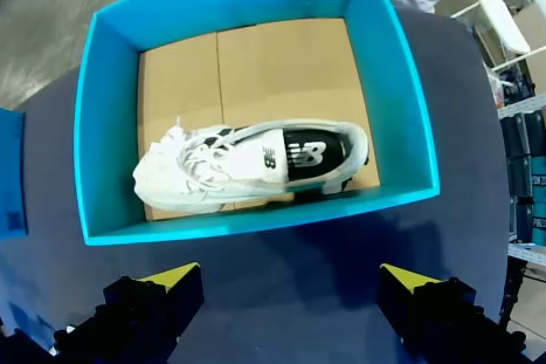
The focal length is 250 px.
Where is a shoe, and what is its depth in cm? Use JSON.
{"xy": [206, 169], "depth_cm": 24.6}
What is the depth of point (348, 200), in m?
0.230
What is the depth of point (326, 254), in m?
0.342
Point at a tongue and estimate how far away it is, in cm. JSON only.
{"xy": [257, 157], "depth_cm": 23.9}
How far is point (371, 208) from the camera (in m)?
0.203
